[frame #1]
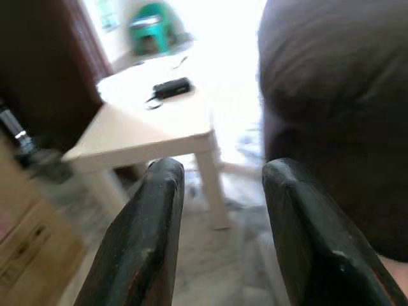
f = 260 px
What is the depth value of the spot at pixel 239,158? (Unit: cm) 100.5 cm
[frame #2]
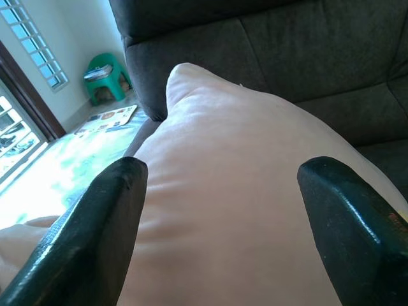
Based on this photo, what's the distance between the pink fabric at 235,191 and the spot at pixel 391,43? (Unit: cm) 52.5 cm
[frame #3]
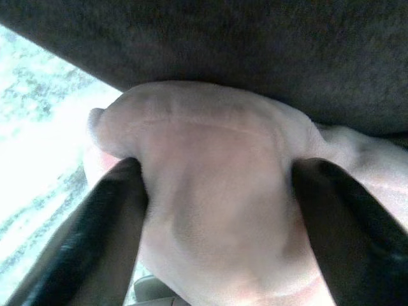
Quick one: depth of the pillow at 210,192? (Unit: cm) 7.9 cm
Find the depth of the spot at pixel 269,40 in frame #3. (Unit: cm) 7.6 cm
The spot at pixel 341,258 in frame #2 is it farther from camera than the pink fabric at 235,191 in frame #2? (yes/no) No
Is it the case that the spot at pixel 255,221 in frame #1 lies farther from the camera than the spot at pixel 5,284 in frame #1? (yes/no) Yes
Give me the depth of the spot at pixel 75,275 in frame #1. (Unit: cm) 77.7 cm
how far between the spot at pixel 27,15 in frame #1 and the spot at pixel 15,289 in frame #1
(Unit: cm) 77.7 cm
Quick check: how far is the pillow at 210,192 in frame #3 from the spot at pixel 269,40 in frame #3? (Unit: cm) 4.9 cm
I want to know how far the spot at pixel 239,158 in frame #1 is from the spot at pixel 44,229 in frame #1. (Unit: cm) 67.3 cm
